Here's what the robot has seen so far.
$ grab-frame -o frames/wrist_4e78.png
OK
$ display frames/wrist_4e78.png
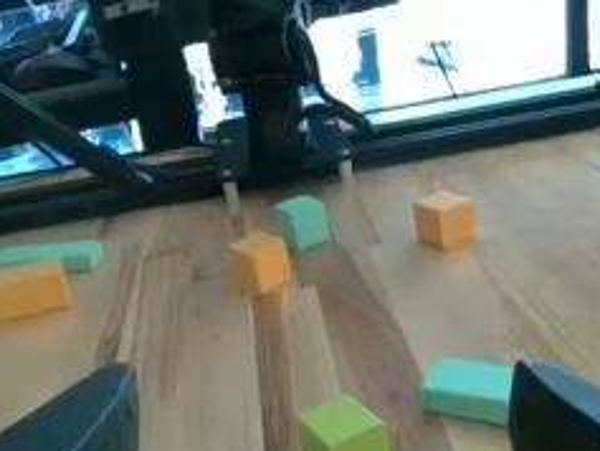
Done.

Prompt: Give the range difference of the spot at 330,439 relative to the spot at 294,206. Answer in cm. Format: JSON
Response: {"value_cm": -28.8}

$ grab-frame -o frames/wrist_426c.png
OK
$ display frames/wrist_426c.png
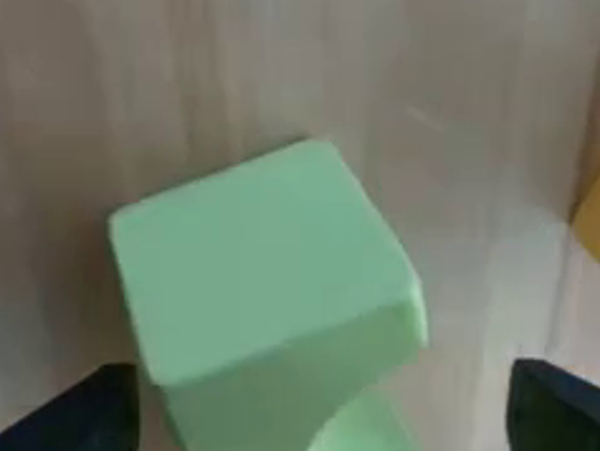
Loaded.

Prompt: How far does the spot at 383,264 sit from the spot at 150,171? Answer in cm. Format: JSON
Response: {"value_cm": 3.0}

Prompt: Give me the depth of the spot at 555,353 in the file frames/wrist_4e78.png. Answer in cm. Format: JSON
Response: {"value_cm": 44.7}

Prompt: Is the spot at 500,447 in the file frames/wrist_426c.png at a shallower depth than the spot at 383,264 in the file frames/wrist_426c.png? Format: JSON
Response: {"value": false}

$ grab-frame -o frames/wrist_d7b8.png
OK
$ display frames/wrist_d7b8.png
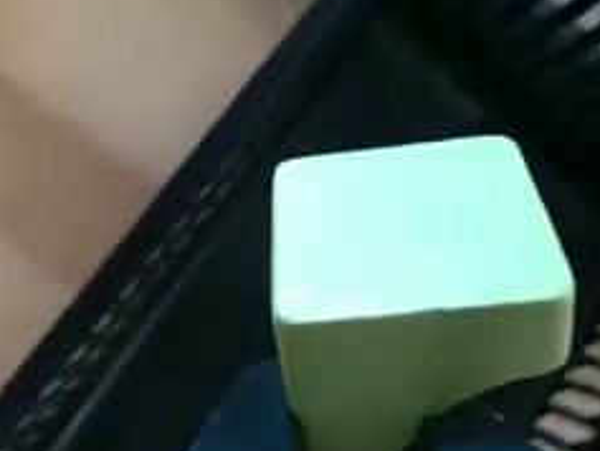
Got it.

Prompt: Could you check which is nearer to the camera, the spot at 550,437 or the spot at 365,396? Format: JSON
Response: {"value": "spot at 365,396"}

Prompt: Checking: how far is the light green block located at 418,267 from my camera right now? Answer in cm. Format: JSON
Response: {"value_cm": 8.3}

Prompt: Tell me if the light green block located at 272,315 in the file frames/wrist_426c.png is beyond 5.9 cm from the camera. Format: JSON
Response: {"value": true}

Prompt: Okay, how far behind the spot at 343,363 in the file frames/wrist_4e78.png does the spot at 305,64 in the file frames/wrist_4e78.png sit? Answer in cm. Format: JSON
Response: {"value_cm": 26.3}

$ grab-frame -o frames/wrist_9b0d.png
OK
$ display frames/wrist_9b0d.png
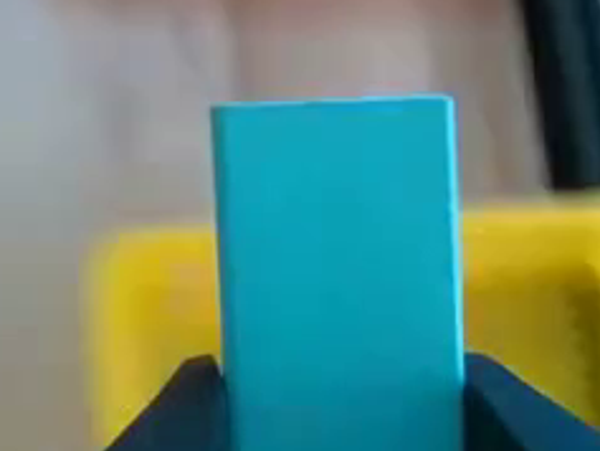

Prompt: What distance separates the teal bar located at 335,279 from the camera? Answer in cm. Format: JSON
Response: {"value_cm": 9.0}

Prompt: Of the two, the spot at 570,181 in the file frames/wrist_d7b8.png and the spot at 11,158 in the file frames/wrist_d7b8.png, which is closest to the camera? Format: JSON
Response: {"value": "spot at 11,158 in the file frames/wrist_d7b8.png"}

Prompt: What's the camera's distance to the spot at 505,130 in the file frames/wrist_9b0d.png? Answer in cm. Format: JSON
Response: {"value_cm": 26.1}

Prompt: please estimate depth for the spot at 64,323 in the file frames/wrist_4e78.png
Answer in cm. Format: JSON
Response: {"value_cm": 57.0}

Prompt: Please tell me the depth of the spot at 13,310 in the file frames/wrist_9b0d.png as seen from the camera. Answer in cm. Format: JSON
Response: {"value_cm": 20.4}

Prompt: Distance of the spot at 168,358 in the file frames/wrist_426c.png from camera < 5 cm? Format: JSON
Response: {"value": false}

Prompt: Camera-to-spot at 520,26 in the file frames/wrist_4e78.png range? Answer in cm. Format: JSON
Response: {"value_cm": 344.5}

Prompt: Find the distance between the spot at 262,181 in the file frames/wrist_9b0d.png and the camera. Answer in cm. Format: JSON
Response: {"value_cm": 9.0}

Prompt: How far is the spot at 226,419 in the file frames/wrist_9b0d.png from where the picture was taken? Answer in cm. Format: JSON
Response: {"value_cm": 8.9}

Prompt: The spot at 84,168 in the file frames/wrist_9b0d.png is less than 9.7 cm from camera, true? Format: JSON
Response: {"value": false}

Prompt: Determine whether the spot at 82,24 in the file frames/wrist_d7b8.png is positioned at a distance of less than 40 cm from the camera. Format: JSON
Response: {"value": true}

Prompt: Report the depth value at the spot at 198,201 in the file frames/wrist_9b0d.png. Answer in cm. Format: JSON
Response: {"value_cm": 22.6}

